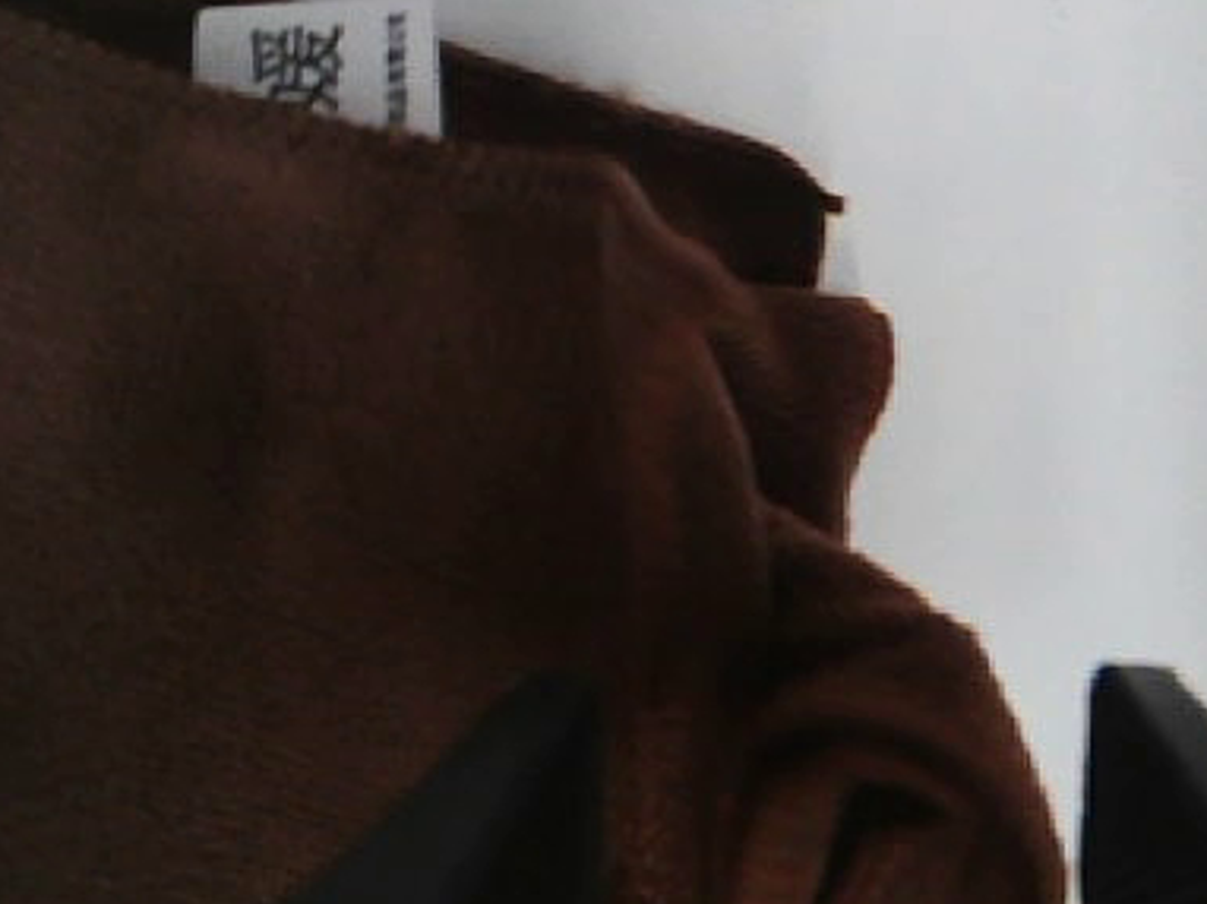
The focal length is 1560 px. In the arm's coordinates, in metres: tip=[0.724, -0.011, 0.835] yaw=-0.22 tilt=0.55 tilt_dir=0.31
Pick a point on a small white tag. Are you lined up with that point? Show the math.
Small white tag: at (355, 58)
Where the gripper would land: (588, 614)
Offset right in the image ~ -0.015 m
Offset up in the image ~ 0.062 m
Image right, in the arm's axes = (cos(yaw), sin(yaw)) = (cos(-0.22), sin(-0.22)) = (0.976, -0.218)
Image up, in the arm's axes = (-sin(yaw), cos(yaw)) = (0.218, 0.976)
Move = offset right * image right + offset up * image up = -0.015 * (0.976, -0.218) + 0.062 * (0.218, 0.976) = (-0.001, 0.064) m
New position = tip + move = (0.724, -0.011) + (-0.001, 0.064) = (0.723, 0.053) m
Distance to move = sqrt((-0.001)**2 + 0.064**2) = 0.064 m
Lined up (within 0.02 m)? 0.064 >= 0.02, so no
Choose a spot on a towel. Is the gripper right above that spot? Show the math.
Towel: at (270, 431)
Where the gripper would land: (588, 614)
Offset right in the image ~ -0.029 m
Offset up in the image ~ 0.019 m
Image right, in the arm's axes = (cos(yaw), sin(yaw)) = (cos(-0.22), sin(-0.22)) = (0.976, -0.218)
Image up, in the arm's axes = (-sin(yaw), cos(yaw)) = (0.218, 0.976)
Move = offset right * image right + offset up * image up = -0.029 * (0.976, -0.218) + 0.019 * (0.218, 0.976) = (-0.024, 0.025) m
New position = tip + move = (0.724, -0.011) + (-0.024, 0.025) = (0.700, 0.014) m
Distance to move = sqrt((-0.024)**2 + 0.025**2) = 0.035 m
Lined up (within 0.02 m)? 0.035 >= 0.02, so no
